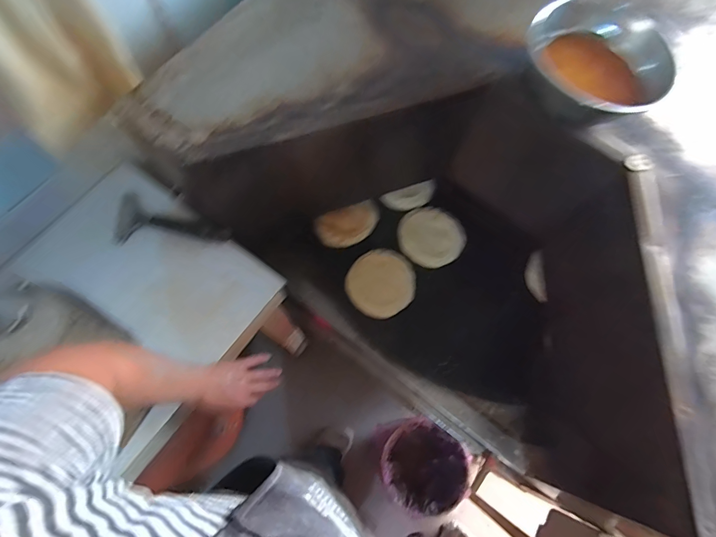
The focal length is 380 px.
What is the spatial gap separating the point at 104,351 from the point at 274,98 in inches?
14.68

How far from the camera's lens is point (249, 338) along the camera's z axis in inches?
27.77

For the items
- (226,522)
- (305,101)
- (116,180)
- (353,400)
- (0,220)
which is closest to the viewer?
(226,522)

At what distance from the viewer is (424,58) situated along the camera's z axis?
1.858 feet

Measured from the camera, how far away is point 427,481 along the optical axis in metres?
1.12

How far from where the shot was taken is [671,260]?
47.4cm

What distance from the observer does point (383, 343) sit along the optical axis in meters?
0.79

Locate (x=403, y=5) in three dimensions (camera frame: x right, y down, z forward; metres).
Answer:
(0.073, -0.416, 0.606)

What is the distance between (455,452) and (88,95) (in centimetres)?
116.4

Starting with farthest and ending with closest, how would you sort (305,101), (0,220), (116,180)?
(116,180) > (0,220) > (305,101)

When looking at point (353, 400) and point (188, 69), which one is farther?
point (353, 400)

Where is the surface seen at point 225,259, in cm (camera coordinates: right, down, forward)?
(-22.8, -1.6, 66.1)

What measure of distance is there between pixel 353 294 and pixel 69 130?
20.54 inches

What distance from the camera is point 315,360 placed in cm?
132.8

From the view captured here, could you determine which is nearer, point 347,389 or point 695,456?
point 695,456

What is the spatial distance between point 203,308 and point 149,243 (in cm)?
15.5

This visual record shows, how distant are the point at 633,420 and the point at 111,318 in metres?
0.84

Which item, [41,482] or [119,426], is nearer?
[41,482]

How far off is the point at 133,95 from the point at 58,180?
9.29 inches

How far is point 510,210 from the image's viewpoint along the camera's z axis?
75.6cm

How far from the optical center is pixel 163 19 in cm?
63.8

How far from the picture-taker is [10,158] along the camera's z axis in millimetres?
543

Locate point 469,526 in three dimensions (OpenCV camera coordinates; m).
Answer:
(0.347, 0.803, 1.193)
